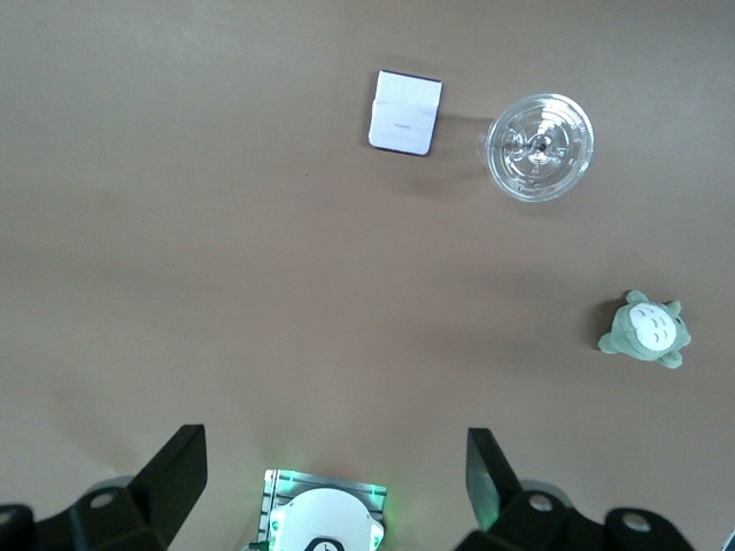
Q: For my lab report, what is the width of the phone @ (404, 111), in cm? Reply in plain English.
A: The breadth of the phone @ (404, 111) is about 7.6 cm.
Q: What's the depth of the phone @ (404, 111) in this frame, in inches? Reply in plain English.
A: The phone @ (404, 111) sits 20.7 in from the camera.
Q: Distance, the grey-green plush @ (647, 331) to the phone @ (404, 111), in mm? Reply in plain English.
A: The Euclidean distance from the grey-green plush @ (647, 331) to the phone @ (404, 111) measures 404 mm.
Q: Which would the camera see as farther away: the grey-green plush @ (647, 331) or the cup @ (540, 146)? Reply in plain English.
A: Of the grey-green plush @ (647, 331) and the cup @ (540, 146), the more distant from the viewpoint is the grey-green plush.
